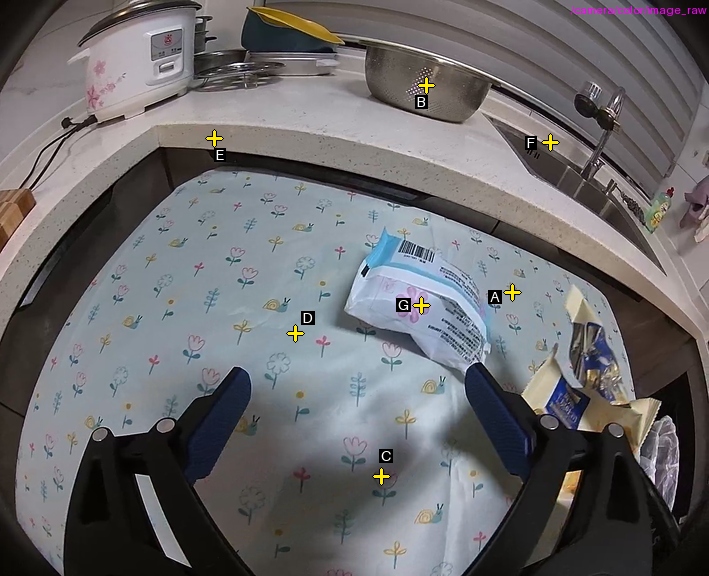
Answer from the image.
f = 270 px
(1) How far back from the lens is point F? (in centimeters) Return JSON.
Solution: {"value_cm": 61.9}
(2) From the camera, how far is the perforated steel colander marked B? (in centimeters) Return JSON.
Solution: {"value_cm": 34.0}
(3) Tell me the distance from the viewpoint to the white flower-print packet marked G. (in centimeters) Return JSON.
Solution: {"value_cm": 17.9}
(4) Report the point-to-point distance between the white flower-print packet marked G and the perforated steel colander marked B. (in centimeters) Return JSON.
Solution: {"value_cm": 38.2}
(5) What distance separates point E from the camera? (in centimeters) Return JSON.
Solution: {"value_cm": 27.9}
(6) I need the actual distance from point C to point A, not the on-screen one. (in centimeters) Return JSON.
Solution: {"value_cm": 23.0}
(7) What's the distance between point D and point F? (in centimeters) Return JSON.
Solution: {"value_cm": 93.9}
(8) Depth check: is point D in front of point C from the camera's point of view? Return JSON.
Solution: {"value": false}
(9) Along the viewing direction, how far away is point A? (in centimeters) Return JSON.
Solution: {"value_cm": 26.6}
